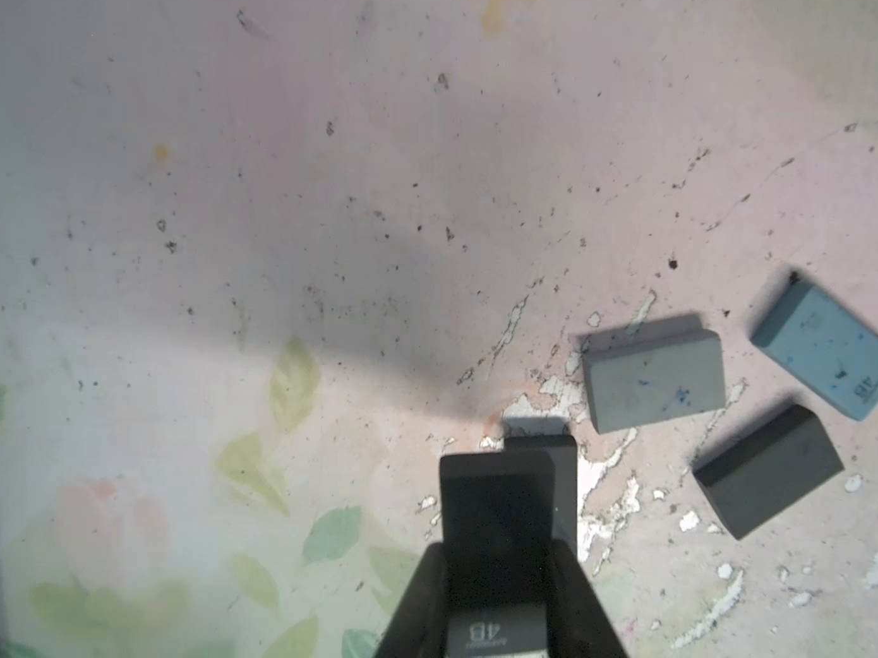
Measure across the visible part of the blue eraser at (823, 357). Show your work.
Actual size ≈ 2.6 cm
Edges: (803, 383), (855, 318)
Size in pixels = √((855 - 803)² + (383 - 318)²) = 83 px
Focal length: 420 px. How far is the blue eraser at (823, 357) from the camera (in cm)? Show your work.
Distance from the camera = focal length · actual size / size in pixels = 420 · 2.6 / 83 = 13.2 cm
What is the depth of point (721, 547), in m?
0.16
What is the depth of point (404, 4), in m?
0.12
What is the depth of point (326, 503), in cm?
14.7
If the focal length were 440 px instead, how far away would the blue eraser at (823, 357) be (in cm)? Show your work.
Distance from the camera = focal length · actual size / size in pixels = 440 · 2.6 / 83 = 13.8 cm
